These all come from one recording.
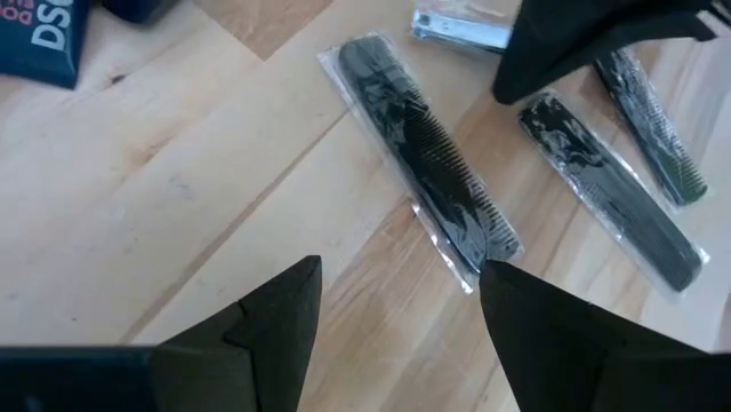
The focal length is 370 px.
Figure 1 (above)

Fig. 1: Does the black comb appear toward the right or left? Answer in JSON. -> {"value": "right"}
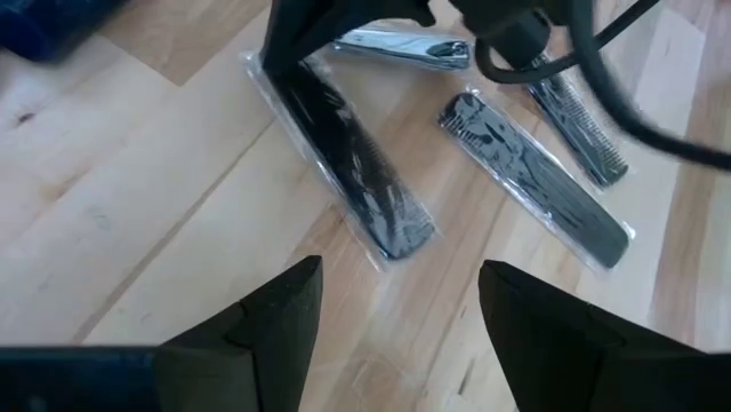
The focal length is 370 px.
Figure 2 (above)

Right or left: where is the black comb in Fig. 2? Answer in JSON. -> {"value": "right"}
